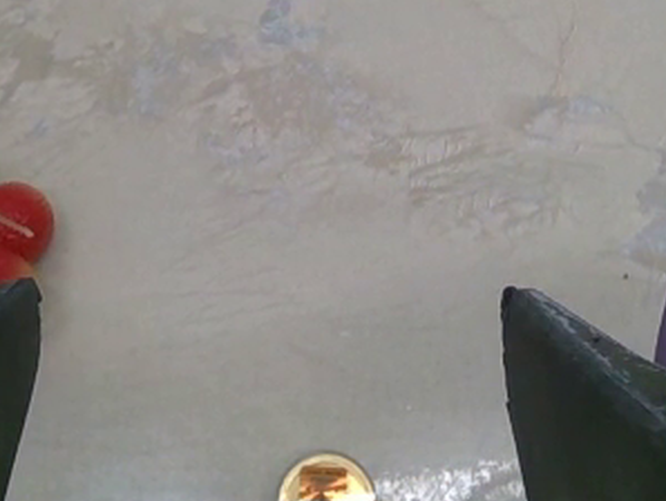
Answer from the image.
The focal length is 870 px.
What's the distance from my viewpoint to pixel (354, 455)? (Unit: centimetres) 36.2 centimetres
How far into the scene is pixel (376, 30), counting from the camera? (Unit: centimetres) 45.0 centimetres
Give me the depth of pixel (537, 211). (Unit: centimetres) 40.6 centimetres
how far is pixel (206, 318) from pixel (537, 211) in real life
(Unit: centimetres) 15.9 centimetres
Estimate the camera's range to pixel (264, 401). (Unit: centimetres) 37.1 centimetres
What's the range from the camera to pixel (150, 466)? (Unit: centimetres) 36.0 centimetres
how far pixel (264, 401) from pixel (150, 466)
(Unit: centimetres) 5.2 centimetres
